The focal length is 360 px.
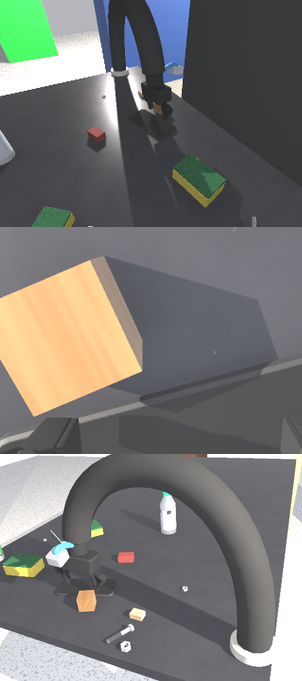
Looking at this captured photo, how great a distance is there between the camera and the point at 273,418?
5.86 inches

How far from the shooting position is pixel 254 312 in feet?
0.47

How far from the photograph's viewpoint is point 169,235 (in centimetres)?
13.6

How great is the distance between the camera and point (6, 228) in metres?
0.14

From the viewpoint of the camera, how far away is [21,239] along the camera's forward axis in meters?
0.14

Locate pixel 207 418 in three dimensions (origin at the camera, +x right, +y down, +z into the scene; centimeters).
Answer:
(2.4, 3.3, 14.8)

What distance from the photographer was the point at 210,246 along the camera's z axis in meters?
0.14

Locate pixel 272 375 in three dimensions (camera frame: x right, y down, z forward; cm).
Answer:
(5.0, 1.4, 14.4)

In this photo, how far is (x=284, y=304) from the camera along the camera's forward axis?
0.473 ft

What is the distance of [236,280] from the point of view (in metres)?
0.14

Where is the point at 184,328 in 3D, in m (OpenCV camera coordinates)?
(0.014, -0.005, 0.146)

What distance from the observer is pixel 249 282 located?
14.2 centimetres
